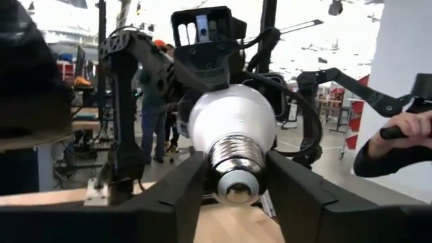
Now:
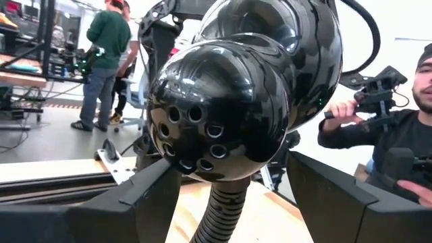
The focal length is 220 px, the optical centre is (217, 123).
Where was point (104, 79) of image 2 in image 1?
[157, 115]
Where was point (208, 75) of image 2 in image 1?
moved
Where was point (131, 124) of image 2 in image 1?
[184, 153]
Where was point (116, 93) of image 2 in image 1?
[170, 126]
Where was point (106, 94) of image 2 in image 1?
[161, 128]
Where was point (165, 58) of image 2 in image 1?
[123, 85]
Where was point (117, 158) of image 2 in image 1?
[101, 187]
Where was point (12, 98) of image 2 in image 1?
[89, 141]
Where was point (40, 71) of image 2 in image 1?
[97, 116]
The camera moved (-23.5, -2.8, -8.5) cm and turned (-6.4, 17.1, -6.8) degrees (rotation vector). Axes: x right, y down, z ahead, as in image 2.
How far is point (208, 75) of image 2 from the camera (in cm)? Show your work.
Match in image 1: it moved, so can't triangulate
Depth by eye ≈ 6.9 cm
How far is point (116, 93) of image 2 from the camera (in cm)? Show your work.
Match in image 1: (170, 126)
Lens distortion: small
Corrected for the turn = (170, 126) rotated by (6.4, -17.1, 6.8) degrees = (95, 90)
Disparity in x = 95 - 116 = -21 px
Pixels from centre = 95 - 217 = -122 px
Depth = (focal length · move right - pixels from centre · move ahead) / disparity = (220 · (-23.5) - (-122) · (-8.5)) / (-21) = (-5170 - 1037) / (-21) = -6207 / (-21) = 295.6 cm
